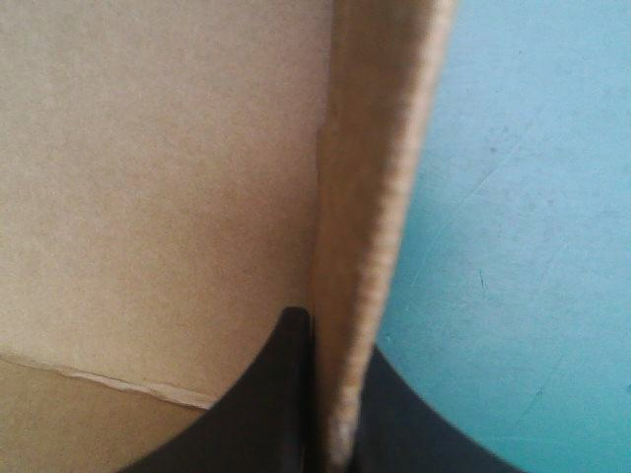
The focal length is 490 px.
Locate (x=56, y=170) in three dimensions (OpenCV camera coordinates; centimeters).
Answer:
(-11.5, -1.9, 22.0)

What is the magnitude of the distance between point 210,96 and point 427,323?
0.133 m

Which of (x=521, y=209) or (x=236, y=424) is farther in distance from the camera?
(x=521, y=209)

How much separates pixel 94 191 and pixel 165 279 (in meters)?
0.051

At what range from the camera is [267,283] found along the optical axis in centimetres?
21.0

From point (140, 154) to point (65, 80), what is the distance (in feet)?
0.142

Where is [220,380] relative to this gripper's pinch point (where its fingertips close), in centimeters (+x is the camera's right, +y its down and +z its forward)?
(-4.2, 4.1, 9.2)

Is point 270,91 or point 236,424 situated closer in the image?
point 236,424

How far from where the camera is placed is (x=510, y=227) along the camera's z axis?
0.201 m

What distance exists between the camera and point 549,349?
20.6 cm

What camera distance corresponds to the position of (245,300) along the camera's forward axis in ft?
0.695

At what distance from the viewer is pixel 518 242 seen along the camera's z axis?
20.2 cm

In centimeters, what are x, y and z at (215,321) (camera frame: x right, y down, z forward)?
(-4.4, 4.8, 21.5)

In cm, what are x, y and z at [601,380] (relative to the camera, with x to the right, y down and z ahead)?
(12.0, 7.0, 20.6)

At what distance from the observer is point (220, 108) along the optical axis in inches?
7.98

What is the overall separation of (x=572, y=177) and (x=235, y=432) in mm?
176

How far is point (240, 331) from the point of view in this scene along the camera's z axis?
213 millimetres

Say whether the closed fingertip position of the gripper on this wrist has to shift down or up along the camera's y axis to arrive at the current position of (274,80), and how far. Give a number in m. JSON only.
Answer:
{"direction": "up", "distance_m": 0.087}

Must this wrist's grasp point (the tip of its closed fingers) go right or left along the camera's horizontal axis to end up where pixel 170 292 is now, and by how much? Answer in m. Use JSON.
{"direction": "left", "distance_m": 0.065}

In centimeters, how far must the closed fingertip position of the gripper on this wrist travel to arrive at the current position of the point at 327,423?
3.0

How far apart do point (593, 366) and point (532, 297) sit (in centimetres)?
3.9

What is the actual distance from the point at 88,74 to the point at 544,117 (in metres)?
0.187

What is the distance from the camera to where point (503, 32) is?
190 millimetres

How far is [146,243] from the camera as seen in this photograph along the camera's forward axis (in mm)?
217
